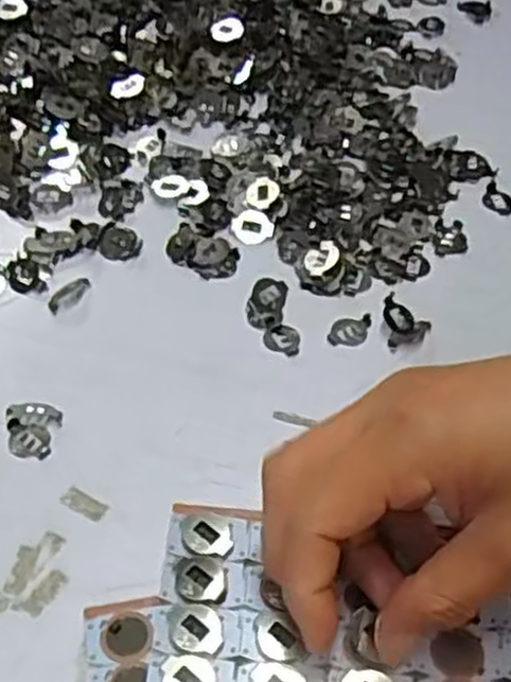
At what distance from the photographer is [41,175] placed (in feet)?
1.439

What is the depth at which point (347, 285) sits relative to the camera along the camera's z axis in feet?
1.280

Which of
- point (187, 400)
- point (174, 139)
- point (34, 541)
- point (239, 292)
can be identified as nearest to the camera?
point (34, 541)

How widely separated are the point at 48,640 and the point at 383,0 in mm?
469

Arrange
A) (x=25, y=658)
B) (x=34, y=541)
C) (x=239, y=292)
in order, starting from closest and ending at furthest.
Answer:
1. (x=25, y=658)
2. (x=34, y=541)
3. (x=239, y=292)

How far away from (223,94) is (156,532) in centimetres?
27.9

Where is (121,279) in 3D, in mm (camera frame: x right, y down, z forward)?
(-64, -28, 393)

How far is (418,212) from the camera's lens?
424 millimetres

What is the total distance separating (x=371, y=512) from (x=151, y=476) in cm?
11.5

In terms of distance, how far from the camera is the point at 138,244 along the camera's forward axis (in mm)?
407

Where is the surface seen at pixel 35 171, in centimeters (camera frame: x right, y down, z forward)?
(-11.6, -8.8, 44.0)

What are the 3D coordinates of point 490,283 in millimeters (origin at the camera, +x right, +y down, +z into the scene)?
(115, -27, 402)

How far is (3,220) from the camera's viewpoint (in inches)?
16.38

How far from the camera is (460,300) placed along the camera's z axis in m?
0.393

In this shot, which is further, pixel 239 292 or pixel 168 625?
pixel 239 292

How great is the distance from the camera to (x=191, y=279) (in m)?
0.394

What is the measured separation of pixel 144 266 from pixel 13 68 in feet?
0.497

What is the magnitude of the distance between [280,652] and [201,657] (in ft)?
0.088

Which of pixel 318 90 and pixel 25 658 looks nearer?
pixel 25 658

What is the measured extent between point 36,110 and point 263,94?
0.128m

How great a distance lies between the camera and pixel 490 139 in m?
0.466

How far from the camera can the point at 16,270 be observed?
1.285 feet

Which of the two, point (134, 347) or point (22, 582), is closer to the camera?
point (22, 582)
